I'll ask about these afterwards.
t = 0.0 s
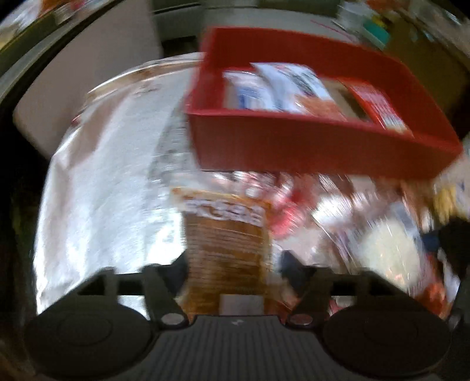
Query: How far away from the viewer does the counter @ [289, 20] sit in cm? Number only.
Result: 102.1
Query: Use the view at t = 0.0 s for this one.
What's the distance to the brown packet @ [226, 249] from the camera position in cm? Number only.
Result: 14.0
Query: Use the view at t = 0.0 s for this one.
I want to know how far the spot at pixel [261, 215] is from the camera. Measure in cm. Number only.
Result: 15.4
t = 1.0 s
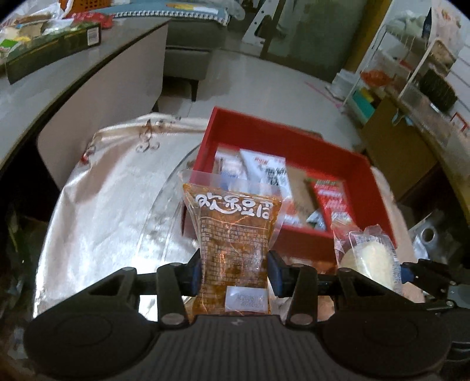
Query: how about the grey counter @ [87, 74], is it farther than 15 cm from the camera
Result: Yes
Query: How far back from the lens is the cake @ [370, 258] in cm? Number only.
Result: 15.0
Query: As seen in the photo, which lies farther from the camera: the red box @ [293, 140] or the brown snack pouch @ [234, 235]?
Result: red box
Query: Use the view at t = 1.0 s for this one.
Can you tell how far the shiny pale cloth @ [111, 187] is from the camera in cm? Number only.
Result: 25.5
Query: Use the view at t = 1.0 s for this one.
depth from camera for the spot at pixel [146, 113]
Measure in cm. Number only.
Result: 58.3
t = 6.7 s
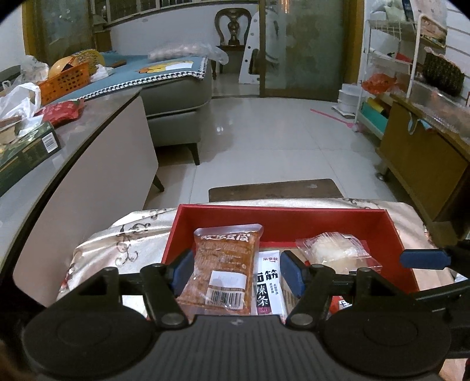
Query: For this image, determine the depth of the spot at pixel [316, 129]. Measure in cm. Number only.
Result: 116.6
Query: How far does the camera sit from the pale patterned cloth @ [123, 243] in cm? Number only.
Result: 29.7
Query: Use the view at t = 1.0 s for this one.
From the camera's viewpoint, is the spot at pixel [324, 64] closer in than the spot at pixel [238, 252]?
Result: No
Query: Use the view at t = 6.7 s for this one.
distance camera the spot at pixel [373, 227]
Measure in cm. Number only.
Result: 27.2
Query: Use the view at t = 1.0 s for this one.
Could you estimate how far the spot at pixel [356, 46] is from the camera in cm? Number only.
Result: 122.9
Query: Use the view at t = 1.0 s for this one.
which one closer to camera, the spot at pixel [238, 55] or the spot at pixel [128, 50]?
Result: spot at pixel [128, 50]
